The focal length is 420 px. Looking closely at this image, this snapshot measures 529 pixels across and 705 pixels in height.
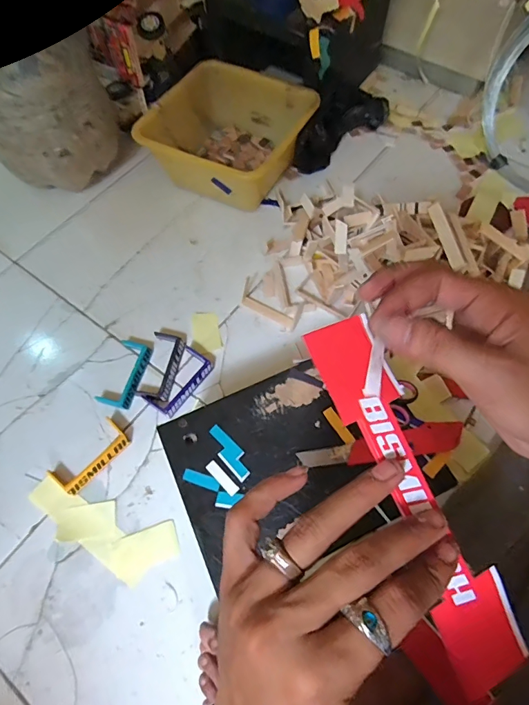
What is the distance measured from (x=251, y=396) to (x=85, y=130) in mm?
589

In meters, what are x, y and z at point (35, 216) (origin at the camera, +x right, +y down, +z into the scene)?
(-0.440, -0.261, 0.798)

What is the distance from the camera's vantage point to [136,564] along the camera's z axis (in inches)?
21.26

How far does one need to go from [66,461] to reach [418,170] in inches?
32.74

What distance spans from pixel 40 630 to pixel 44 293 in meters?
0.508

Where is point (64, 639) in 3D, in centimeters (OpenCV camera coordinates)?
(-24.5, 35.2, 50.9)

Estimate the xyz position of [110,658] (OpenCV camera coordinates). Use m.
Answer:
(-0.183, 0.366, 0.496)

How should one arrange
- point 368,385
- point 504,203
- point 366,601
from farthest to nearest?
point 504,203 → point 368,385 → point 366,601

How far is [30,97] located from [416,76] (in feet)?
2.618

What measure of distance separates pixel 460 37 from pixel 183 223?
66.3cm

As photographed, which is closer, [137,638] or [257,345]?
[137,638]

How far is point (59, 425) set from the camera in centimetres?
62.4

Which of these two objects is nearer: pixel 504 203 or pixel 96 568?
pixel 96 568

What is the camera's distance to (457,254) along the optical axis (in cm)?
60.5

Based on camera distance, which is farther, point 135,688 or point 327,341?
point 135,688

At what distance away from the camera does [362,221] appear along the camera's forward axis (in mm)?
663

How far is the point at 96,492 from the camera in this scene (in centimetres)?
58.3

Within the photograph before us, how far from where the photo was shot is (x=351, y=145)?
865 millimetres

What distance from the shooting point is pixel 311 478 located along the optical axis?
454mm

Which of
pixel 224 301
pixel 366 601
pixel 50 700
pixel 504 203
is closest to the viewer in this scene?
pixel 366 601

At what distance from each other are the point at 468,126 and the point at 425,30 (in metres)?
0.211

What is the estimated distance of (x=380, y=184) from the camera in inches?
32.51

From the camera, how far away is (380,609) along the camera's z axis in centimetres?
17.3
